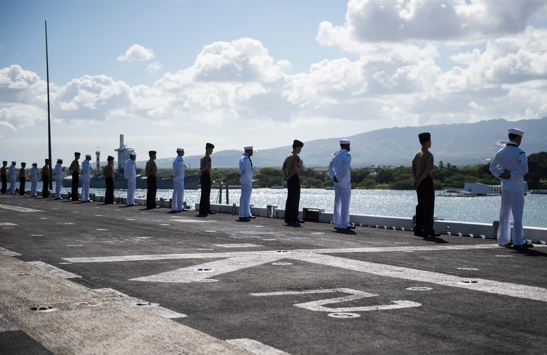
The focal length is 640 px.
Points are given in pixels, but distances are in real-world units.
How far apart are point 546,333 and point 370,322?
4.20 feet

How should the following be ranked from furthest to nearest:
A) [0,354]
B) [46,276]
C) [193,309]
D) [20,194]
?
[20,194] → [46,276] → [193,309] → [0,354]

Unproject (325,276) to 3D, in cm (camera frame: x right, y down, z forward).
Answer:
(59, 113, 729)

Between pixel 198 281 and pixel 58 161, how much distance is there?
32156 millimetres

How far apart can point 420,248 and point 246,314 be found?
6.03m

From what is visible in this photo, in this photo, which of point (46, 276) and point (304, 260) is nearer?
point (46, 276)

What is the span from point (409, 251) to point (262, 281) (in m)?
3.96

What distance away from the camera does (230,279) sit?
7.01m

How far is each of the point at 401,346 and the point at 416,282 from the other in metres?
2.73

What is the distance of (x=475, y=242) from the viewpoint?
1198 cm

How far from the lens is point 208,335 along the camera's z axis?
14.7ft

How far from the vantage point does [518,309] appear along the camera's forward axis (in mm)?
5504

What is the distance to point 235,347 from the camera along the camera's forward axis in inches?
165

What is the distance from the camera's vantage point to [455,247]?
1087cm

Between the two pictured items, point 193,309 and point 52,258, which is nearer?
point 193,309

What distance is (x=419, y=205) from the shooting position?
13656mm

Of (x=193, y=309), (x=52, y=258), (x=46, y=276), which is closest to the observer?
(x=193, y=309)

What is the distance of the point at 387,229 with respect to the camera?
15.4 metres

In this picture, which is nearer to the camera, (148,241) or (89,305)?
(89,305)

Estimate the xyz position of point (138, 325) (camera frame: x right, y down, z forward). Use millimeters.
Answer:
(-1005, 1099, 4750)

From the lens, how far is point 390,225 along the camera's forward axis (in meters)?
15.6

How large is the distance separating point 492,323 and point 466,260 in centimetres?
421

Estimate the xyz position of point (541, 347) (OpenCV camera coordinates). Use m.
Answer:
(1.80, 1.14, 4.29)
